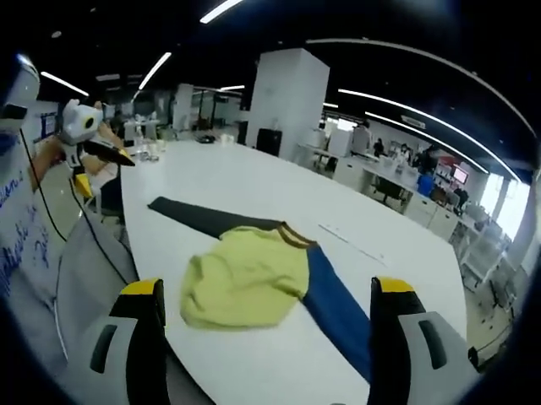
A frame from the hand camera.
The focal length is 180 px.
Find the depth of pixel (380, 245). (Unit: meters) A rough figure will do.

0.6 meters

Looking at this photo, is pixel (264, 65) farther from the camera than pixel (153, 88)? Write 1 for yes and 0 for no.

0

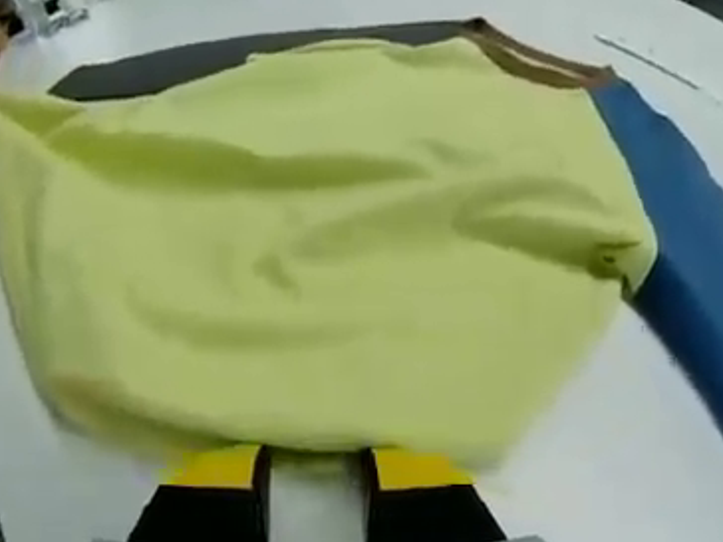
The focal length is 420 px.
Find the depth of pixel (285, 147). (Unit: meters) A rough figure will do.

0.2 meters

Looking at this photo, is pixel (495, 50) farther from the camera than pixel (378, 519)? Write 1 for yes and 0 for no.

1

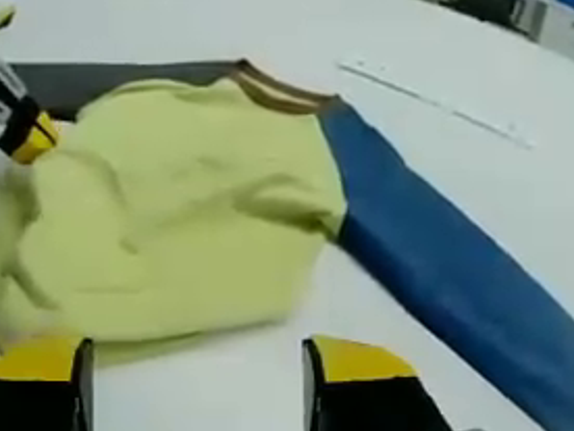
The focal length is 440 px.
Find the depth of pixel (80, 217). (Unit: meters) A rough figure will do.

0.3 meters

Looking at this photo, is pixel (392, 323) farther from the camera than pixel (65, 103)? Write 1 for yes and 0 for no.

0

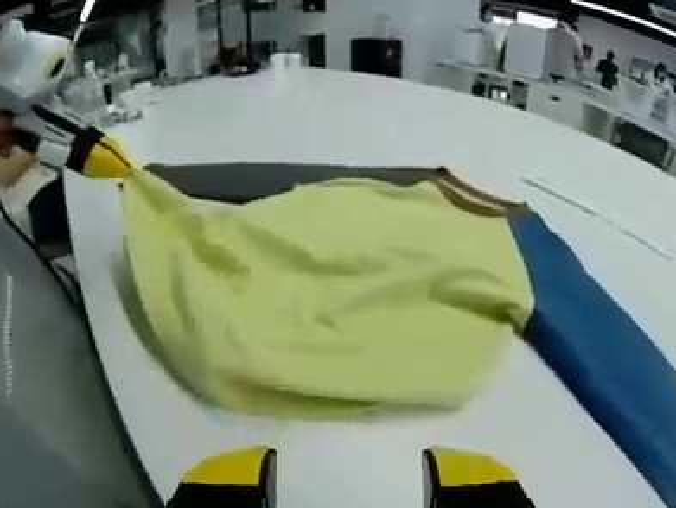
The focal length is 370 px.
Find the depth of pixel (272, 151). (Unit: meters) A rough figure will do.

0.6 meters

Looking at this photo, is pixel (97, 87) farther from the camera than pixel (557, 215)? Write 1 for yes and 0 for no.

1

